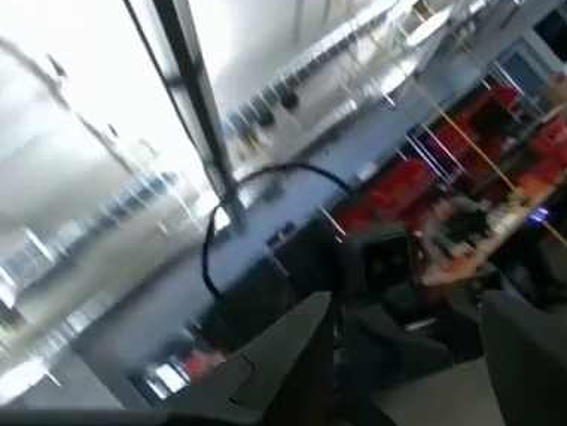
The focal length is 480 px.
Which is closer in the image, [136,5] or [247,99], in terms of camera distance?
[136,5]

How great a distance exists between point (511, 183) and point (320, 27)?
2.027 meters

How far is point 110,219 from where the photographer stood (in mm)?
3997

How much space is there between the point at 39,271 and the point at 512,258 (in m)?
3.440

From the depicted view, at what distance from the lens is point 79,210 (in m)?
4.007

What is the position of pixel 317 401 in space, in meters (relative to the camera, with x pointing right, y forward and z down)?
(0.006, 0.084, 0.033)

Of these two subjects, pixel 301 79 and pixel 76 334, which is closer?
pixel 301 79

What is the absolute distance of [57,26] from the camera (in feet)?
8.811

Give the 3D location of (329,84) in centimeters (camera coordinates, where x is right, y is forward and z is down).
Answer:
(41.3, 419.6, -111.7)

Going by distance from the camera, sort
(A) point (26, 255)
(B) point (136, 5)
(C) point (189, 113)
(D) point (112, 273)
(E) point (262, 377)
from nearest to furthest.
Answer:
1. (E) point (262, 377)
2. (B) point (136, 5)
3. (C) point (189, 113)
4. (A) point (26, 255)
5. (D) point (112, 273)

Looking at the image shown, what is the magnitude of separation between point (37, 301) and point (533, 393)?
451.4 cm

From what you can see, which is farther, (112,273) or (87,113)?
(112,273)

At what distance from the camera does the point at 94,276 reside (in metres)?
4.282

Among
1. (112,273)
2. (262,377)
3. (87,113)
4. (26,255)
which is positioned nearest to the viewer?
(262,377)

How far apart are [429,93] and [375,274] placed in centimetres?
421.7

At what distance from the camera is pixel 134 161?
12.767 feet

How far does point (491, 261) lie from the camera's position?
9.766ft

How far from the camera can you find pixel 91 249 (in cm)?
408.2

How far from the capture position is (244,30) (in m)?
3.385

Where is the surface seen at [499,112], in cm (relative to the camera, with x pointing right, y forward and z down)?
(186.4, 394.6, -87.4)

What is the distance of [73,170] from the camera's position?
3.667 meters

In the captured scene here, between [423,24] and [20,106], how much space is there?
3.093 metres

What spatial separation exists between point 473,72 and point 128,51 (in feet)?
9.413
